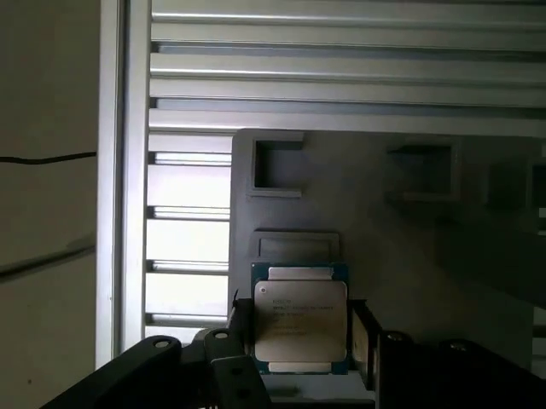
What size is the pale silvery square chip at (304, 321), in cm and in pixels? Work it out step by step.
Real size ≈ 4.1 cm
Edge pixels: (255, 321), (346, 321)
Apparent size = 346 − 255 = 91 px
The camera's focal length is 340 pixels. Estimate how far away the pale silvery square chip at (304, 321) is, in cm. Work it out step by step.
Distance from the camera = focal length × real size ÷ apparent size = 340 × 4.1 ÷ 91 = 15.3 cm
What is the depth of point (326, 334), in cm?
15.2
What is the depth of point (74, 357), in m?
1.091
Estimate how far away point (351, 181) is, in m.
0.236
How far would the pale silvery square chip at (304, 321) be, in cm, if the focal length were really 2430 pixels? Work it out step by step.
Distance from the camera = focal length × real size ÷ apparent size = 2430 × 4.1 ÷ 91 = 109.5 cm
